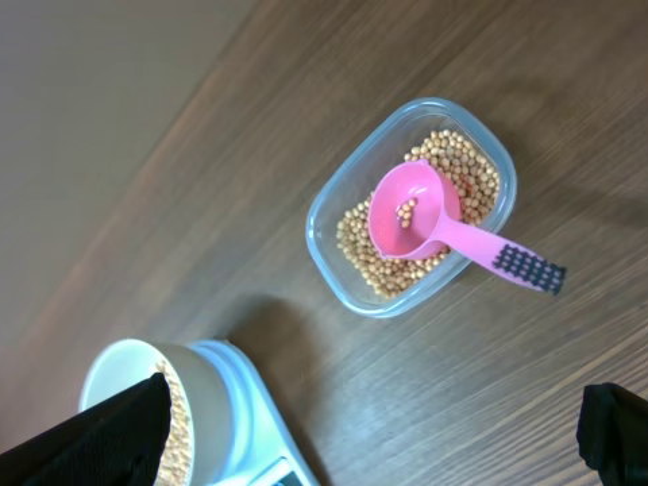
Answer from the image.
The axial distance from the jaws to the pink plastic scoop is 26.3 centimetres.
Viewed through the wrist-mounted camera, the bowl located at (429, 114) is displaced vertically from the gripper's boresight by 2.4 centimetres up.
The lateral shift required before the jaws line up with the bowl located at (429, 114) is 3.3 centimetres to the right.
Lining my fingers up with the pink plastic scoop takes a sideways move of 2.1 centimetres to the right.
